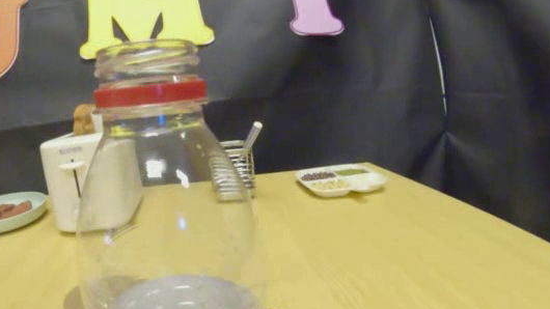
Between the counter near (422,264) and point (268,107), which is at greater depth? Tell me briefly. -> Comparing the counter near (422,264) with point (268,107), the object at greater depth is point (268,107).
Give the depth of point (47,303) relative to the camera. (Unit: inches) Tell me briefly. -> The z-distance from the camera to point (47,303) is 10.6 inches.
